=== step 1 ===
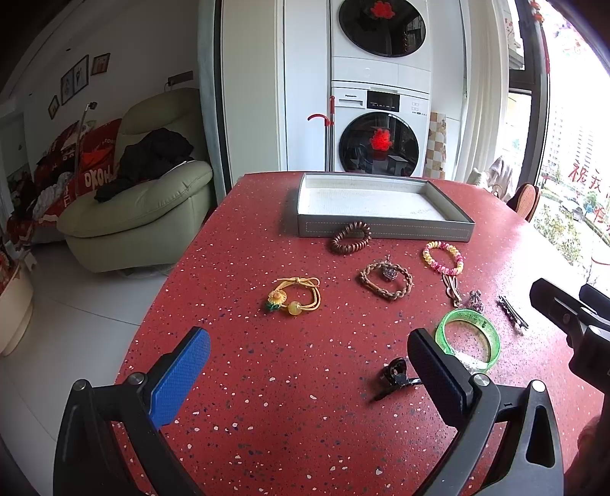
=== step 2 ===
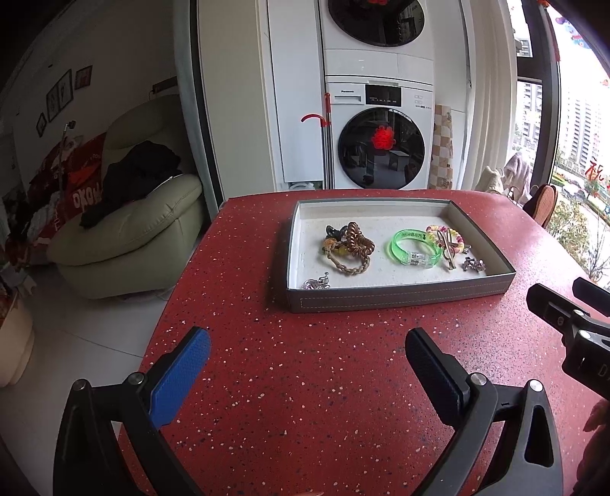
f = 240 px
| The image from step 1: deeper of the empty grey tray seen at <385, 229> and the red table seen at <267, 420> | the empty grey tray |
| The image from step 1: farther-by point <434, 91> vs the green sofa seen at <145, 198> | 27.9 centimeters |
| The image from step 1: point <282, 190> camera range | 51.0 centimeters |
